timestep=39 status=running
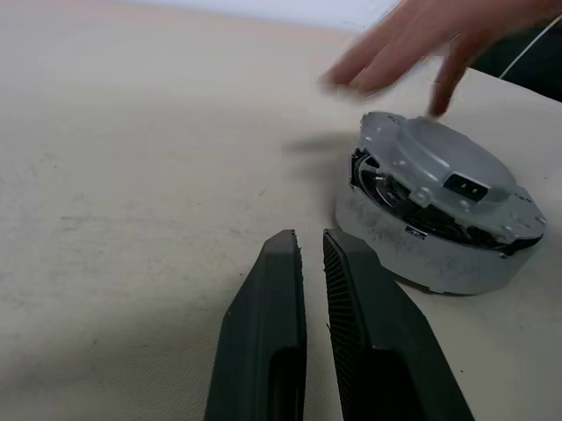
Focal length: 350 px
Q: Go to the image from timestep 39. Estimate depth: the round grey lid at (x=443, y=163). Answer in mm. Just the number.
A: 136
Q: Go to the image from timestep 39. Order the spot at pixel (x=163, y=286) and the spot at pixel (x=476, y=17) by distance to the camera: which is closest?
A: spot at pixel (x=163, y=286)
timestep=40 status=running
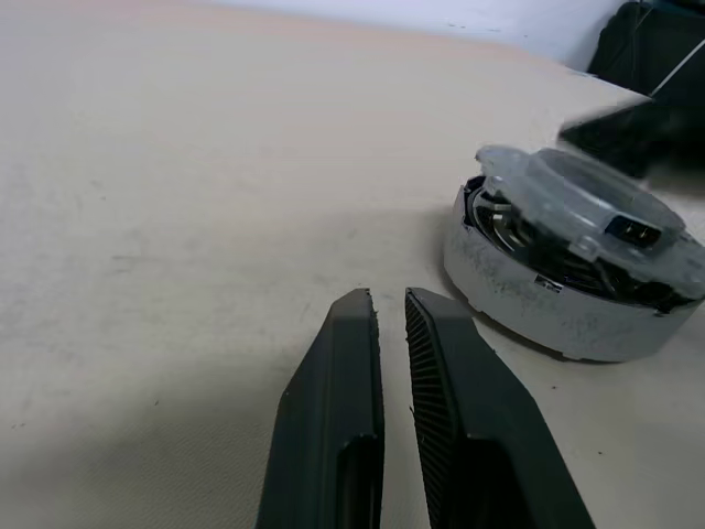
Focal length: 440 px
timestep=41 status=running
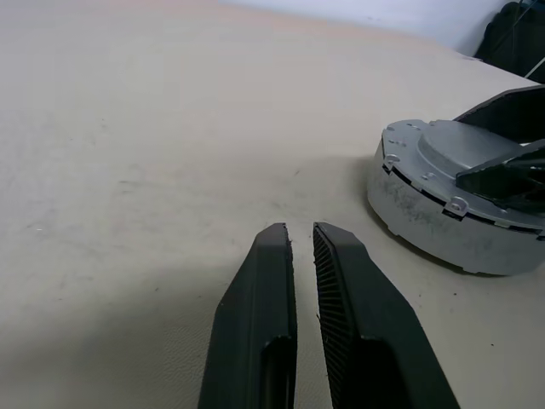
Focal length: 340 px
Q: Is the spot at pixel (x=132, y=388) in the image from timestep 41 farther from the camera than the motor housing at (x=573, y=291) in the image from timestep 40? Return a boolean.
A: False
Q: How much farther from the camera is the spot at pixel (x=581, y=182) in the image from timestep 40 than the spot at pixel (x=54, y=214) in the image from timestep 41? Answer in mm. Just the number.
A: 25
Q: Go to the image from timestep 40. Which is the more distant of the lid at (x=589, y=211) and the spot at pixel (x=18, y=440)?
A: lid at (x=589, y=211)
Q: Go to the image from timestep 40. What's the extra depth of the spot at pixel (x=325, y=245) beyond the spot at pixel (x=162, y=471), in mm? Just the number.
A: 78
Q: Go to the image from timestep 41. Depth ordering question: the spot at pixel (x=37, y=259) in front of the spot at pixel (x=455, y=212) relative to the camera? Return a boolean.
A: True
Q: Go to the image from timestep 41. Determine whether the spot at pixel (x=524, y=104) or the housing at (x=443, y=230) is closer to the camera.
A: housing at (x=443, y=230)
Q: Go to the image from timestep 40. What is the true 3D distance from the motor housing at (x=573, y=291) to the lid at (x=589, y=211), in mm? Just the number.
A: 29
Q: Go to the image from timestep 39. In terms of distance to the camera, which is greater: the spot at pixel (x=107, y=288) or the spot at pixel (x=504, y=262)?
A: spot at pixel (x=504, y=262)
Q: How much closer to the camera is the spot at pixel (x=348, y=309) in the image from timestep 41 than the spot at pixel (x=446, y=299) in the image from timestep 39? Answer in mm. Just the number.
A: 81
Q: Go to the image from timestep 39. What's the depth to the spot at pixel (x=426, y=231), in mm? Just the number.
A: 135
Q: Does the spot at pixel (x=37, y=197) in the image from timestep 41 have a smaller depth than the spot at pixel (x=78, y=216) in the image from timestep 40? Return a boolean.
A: True
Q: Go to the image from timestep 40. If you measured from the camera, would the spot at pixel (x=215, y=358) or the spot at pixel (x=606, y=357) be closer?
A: spot at pixel (x=215, y=358)
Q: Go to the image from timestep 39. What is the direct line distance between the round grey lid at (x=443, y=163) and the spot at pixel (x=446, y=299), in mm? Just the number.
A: 57
